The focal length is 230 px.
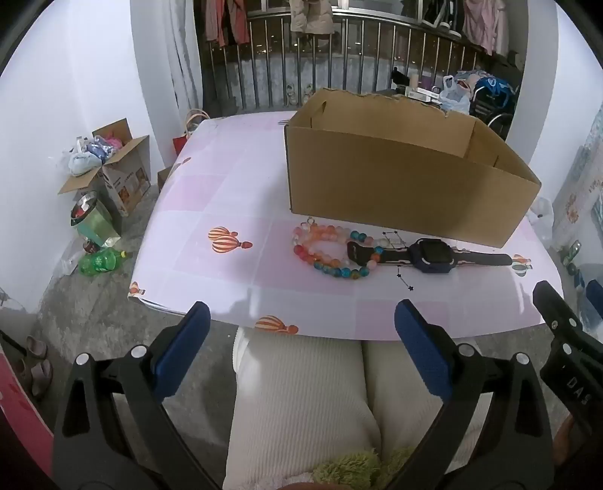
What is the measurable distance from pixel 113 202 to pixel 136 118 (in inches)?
18.36

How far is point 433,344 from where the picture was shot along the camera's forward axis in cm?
6.6

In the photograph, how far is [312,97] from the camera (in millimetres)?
280

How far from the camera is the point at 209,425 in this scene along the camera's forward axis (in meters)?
0.45

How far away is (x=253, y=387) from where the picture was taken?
0.587 feet

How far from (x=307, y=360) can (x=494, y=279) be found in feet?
0.76

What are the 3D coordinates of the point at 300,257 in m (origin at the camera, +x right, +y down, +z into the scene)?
(-0.003, 0.017, 0.236)

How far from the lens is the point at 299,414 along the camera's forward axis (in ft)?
0.50

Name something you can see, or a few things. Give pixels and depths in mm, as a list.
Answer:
- pink checked worktop [211, 196]: 313 mm

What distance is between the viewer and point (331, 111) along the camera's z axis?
1.175 ft

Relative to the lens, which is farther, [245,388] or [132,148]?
[132,148]

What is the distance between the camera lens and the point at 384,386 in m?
0.19

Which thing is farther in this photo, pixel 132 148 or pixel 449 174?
pixel 132 148

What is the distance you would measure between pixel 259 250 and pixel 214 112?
6.830 feet

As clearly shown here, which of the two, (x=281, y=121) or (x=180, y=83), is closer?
(x=281, y=121)

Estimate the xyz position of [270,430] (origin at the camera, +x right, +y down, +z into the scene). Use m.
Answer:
(-0.027, 0.158, 0.143)

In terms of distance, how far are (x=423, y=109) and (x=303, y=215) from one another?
283 mm

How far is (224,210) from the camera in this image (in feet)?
0.96
